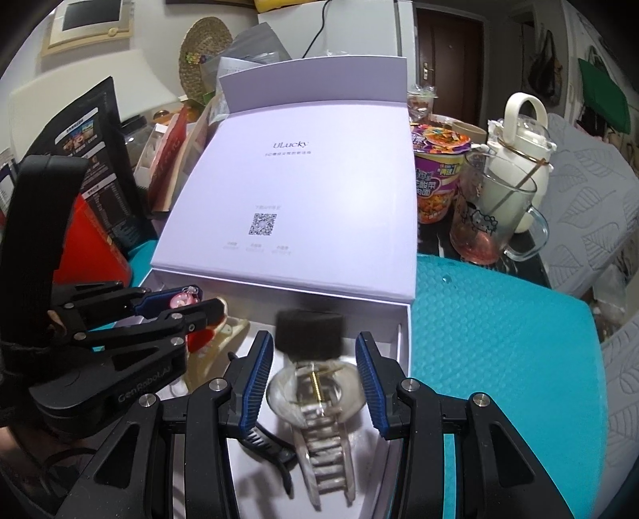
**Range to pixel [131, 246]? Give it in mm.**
290 mm.

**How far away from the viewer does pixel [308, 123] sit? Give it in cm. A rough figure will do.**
22 cm.

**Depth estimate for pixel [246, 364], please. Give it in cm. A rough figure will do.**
9 cm.

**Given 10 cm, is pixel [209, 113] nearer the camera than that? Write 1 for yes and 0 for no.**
0

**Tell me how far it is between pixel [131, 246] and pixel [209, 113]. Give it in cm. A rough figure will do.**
22 cm.

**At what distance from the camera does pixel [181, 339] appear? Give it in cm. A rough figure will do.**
11 cm.

